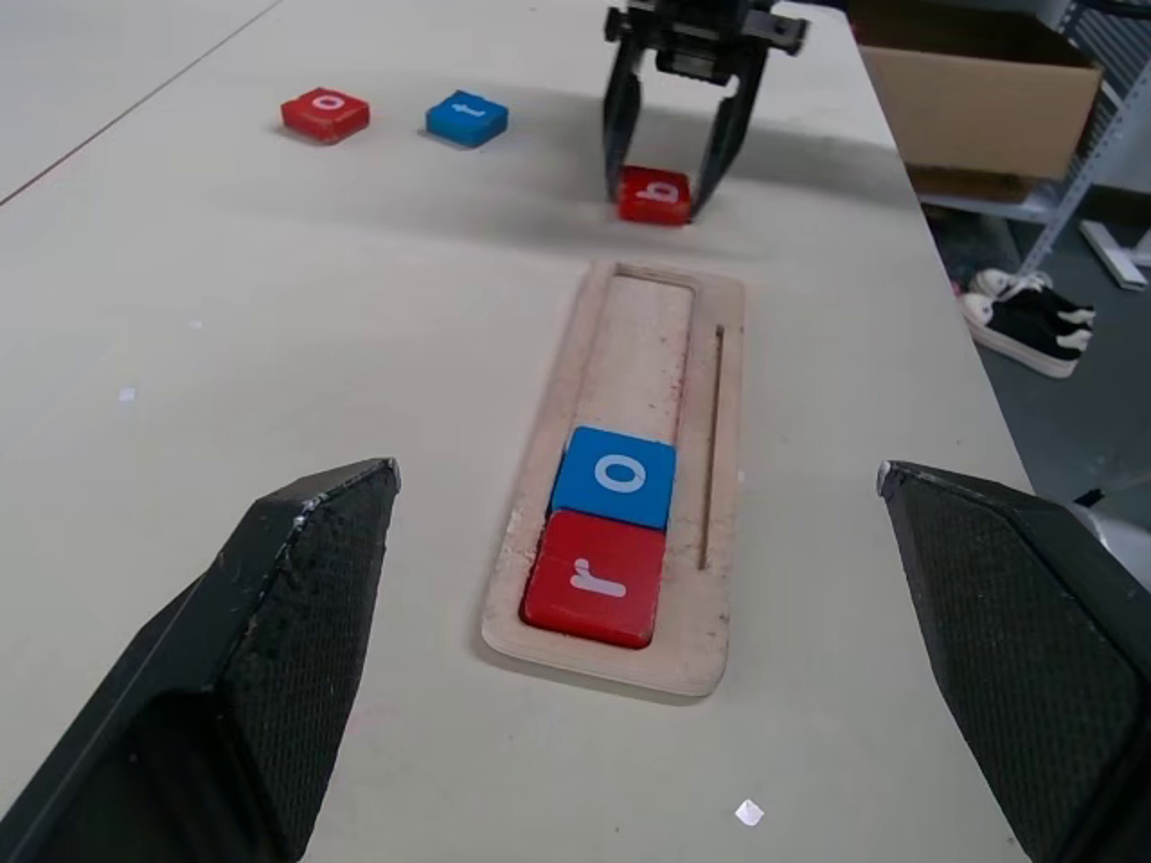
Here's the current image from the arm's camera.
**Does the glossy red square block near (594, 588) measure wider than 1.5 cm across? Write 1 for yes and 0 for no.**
1

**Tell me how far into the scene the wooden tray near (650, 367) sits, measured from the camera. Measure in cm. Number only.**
23.9

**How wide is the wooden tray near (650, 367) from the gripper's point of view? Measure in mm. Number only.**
62

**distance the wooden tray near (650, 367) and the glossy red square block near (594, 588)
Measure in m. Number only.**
0.092

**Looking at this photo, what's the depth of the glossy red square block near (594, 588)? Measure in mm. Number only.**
173

